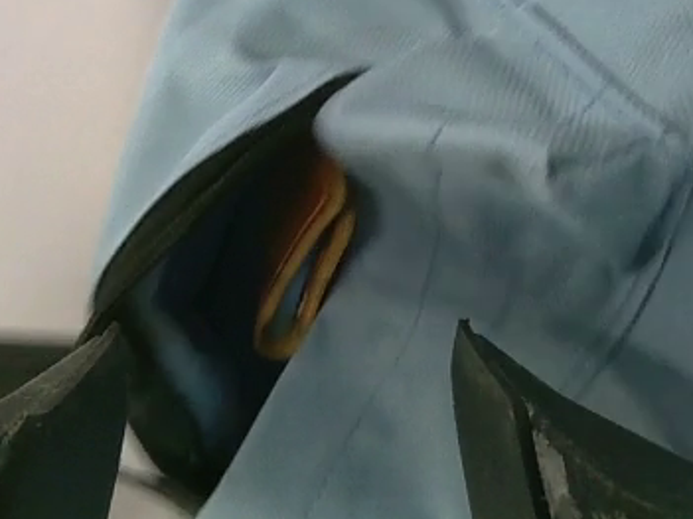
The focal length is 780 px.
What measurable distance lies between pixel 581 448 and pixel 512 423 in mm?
15

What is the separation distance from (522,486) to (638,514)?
3.4 centimetres

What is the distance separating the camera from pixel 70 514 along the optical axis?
0.111 meters

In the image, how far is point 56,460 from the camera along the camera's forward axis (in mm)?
106

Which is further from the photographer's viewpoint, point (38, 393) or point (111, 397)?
point (111, 397)

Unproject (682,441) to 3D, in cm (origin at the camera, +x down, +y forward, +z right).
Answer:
(3.4, 14.5, 6.2)

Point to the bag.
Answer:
[474, 168]

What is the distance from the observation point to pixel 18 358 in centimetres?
15.2

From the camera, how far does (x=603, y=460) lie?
8.5 centimetres

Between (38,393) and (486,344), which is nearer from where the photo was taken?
(38,393)

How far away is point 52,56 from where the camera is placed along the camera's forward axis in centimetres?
56.6

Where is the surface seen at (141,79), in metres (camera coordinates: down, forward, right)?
(-0.142, 0.605, -0.162)

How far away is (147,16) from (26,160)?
0.474ft

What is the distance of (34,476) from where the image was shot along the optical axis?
0.098 m

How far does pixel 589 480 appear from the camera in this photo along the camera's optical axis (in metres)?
0.079

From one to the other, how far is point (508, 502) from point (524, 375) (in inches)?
0.77

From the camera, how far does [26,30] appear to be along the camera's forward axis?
1.803ft

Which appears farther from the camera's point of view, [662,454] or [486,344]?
[486,344]
